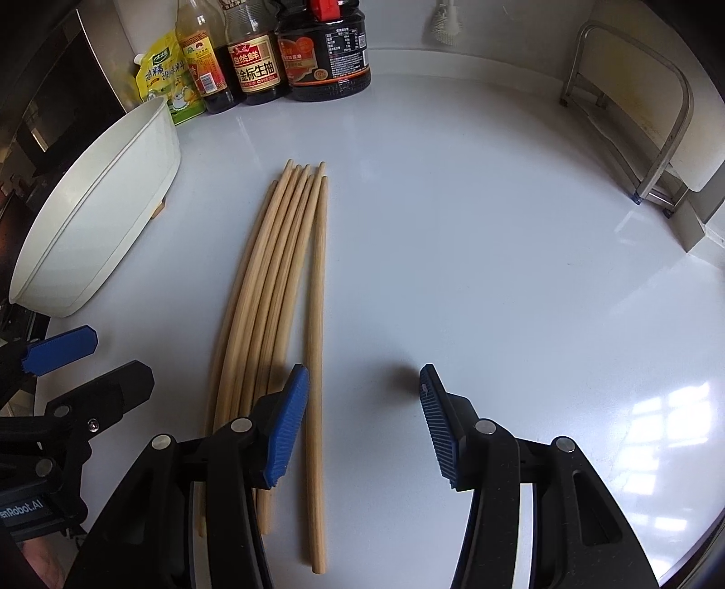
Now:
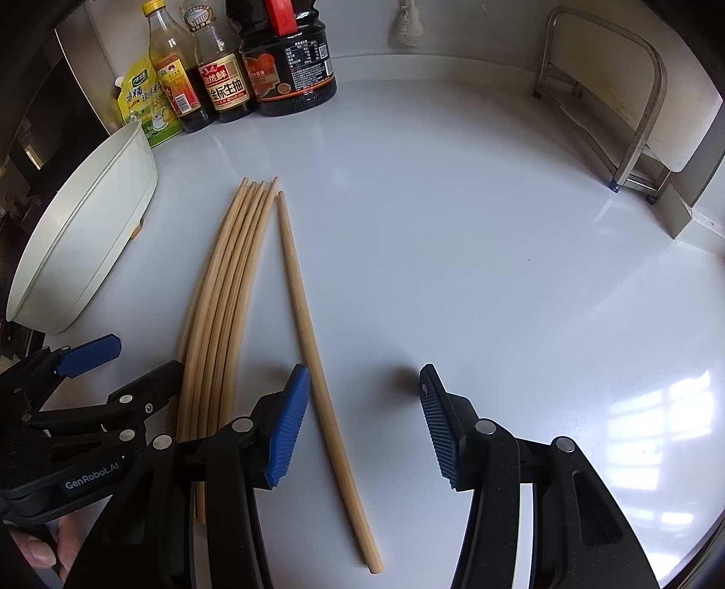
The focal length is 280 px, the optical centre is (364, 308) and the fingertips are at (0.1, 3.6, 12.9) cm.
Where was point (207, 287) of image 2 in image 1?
[252, 270]
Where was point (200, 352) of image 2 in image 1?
[243, 340]
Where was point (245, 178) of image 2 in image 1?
[290, 160]
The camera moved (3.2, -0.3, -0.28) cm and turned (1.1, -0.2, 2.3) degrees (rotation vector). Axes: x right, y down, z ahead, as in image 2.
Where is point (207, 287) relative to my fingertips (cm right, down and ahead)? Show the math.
Match in image 1: (252, 270)
Lens distortion: too large to triangulate
Depth ≈ 15.4 cm
Right of the camera ≈ -9.7 cm
Down from the camera ≈ -1.3 cm
From the fingertips = (right, down, depth) - fingertips = (-9.7, -1.3, 15.4) - (0.1, 3.6, 12.9) = (-9.8, -4.9, 2.5) cm
Between the fingers? no
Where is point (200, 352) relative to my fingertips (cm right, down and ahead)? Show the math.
Match in image 1: (243, 340)
Lens distortion: too large to triangulate
Depth ≈ 13.8 cm
Right of the camera ≈ -9.3 cm
Down from the camera ≈ 2.5 cm
From the fingertips = (right, down, depth) - fingertips = (-9.3, 2.5, 13.8) - (0.1, 3.6, 12.9) = (-9.4, -1.1, 0.9) cm
Between the fingers? no
